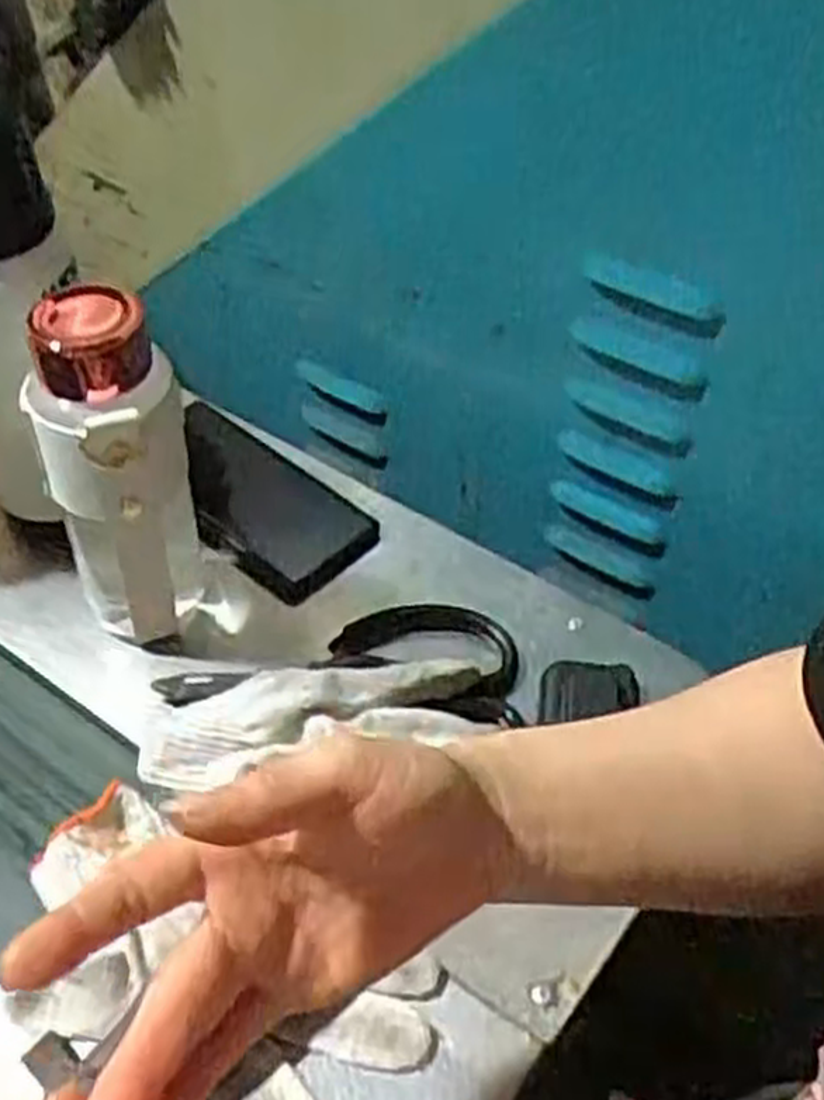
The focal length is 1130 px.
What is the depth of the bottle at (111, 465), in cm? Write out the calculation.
Edges: (55, 291), (175, 636)
True span ≈ 18.0 cm
Span in pixels = √((175 − 55)² + (636 − 291)²) = 365 px
Distance from the camera = focal length × true span ÷ span in pixels = 1130 × 18.0 ÷ 365 = 55.7 cm
